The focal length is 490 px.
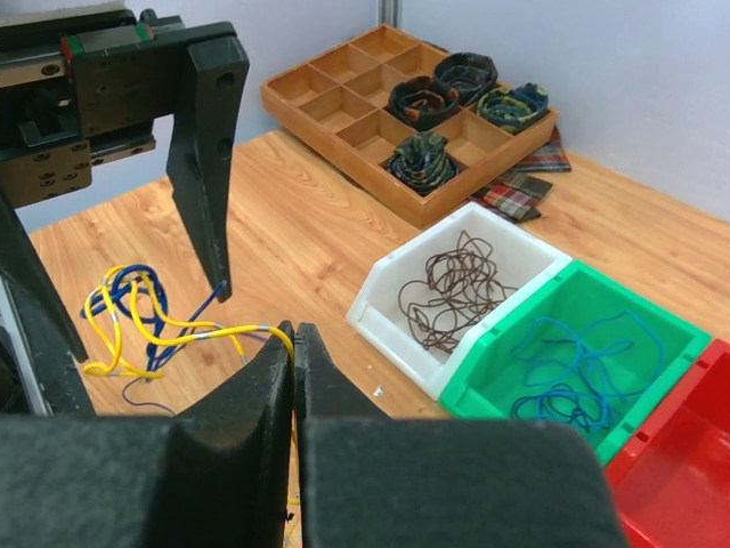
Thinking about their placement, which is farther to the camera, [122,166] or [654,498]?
[122,166]

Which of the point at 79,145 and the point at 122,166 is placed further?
the point at 122,166

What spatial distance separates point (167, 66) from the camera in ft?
0.57

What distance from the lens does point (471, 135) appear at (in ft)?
2.31

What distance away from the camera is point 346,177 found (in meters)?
0.71

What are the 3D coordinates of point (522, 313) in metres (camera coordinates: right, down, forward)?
(0.132, 0.033, 0.427)

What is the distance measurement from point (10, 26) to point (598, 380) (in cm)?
49.1

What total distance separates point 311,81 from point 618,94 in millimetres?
433

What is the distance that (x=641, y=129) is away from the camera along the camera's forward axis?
65.4 cm

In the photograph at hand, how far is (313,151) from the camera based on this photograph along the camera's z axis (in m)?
0.76

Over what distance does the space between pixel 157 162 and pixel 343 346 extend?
44.5 cm

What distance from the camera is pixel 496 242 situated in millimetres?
518

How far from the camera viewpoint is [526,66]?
28.87 inches

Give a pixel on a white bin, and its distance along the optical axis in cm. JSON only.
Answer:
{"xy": [375, 299], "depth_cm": 48.4}

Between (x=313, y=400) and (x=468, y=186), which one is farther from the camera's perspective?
(x=468, y=186)

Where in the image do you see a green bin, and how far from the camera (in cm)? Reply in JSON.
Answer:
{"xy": [688, 333], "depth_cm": 41.6}

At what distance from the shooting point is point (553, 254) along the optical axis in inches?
18.89

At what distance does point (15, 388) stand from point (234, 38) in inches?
17.23

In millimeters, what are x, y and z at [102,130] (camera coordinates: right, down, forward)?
(-105, -57, 186)
